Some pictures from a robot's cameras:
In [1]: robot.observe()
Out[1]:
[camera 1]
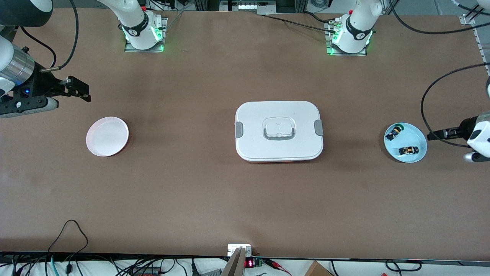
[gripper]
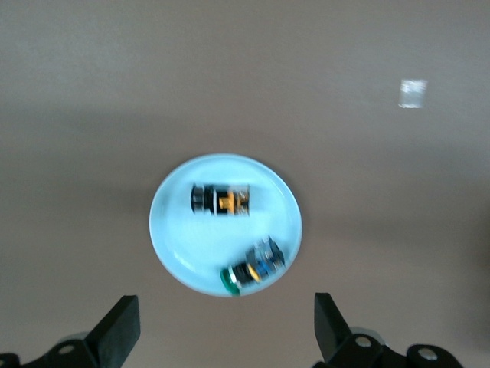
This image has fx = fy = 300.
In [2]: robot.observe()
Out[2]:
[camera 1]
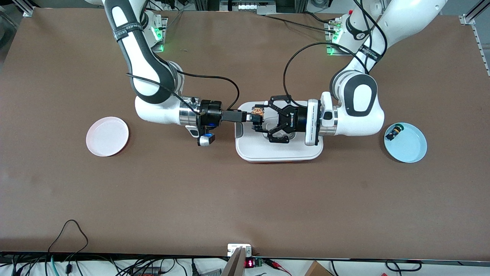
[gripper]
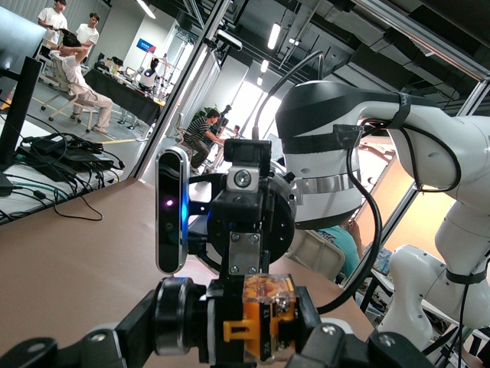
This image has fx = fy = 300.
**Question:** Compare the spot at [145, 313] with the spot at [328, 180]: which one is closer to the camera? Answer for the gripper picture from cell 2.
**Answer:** The spot at [145, 313].

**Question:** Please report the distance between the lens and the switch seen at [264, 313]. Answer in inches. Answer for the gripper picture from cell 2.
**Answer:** 5.0 inches.

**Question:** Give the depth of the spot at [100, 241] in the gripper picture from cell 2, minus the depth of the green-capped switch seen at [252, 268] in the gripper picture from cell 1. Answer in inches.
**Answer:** 17.6 inches.

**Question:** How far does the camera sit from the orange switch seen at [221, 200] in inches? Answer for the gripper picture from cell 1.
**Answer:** 13.2 inches.

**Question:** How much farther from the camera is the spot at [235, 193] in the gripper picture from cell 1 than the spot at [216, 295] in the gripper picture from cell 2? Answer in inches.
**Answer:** 8.1 inches.

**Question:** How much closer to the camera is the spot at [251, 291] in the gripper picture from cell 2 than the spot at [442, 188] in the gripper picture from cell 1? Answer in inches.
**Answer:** 9.0 inches.

